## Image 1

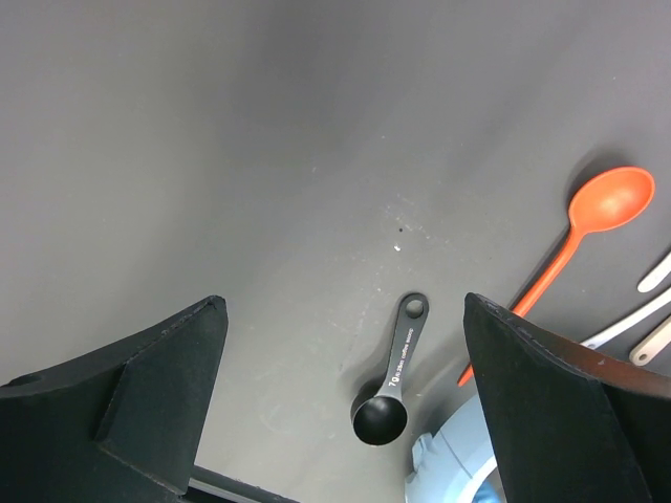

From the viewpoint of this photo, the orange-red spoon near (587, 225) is 0.240 m away.
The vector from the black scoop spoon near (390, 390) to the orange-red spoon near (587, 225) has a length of 0.157 m.
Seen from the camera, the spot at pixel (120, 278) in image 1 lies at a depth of 0.239 m.
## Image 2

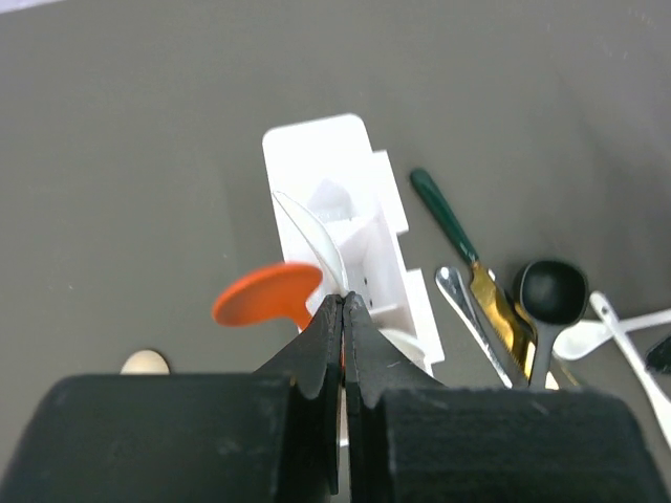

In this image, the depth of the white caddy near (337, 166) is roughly 0.201 m.
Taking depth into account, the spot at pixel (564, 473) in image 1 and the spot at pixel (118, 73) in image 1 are 0.230 m apart.
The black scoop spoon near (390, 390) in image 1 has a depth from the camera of 0.265 m.
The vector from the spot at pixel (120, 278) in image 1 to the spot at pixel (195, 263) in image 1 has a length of 0.046 m.
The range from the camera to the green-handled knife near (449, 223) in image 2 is 0.296 m.
